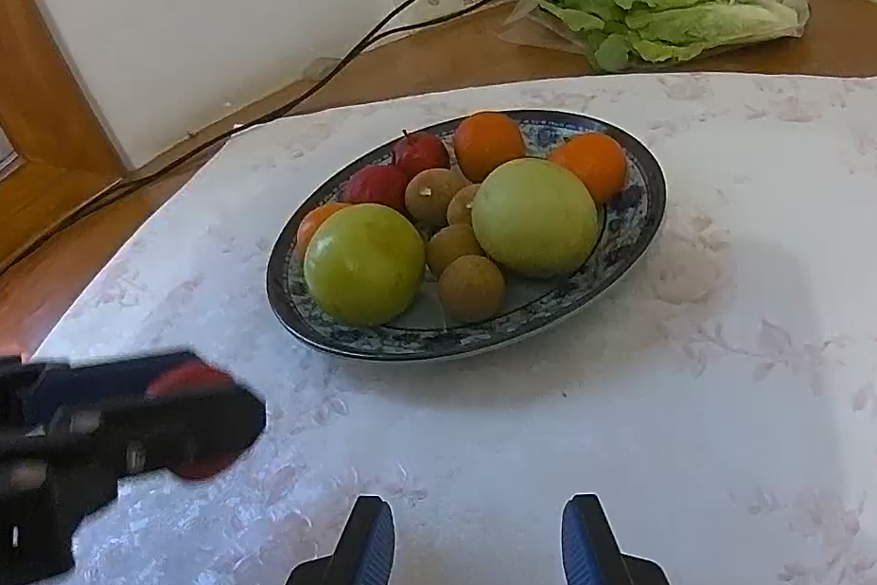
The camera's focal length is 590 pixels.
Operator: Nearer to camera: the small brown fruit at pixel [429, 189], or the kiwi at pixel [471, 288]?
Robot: That would be the kiwi.
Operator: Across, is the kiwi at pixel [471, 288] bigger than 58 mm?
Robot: nope
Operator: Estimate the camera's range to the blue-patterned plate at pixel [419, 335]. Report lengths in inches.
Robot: Roughly 8.4 in from the viewpoint.
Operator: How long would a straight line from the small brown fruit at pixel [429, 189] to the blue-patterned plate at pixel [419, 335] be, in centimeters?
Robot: 7.1 cm
